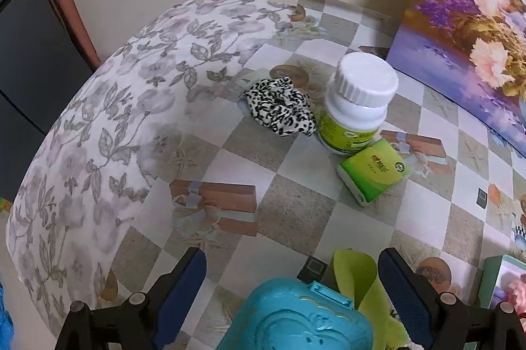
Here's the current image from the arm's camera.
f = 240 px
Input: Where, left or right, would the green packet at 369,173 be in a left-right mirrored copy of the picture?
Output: Left
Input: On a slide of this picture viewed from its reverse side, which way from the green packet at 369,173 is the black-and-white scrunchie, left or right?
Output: Right
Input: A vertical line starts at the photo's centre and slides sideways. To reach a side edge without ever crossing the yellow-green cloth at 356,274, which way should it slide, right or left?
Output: Left
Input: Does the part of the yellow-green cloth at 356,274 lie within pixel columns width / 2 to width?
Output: Yes
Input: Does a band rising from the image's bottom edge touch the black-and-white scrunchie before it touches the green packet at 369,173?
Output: No
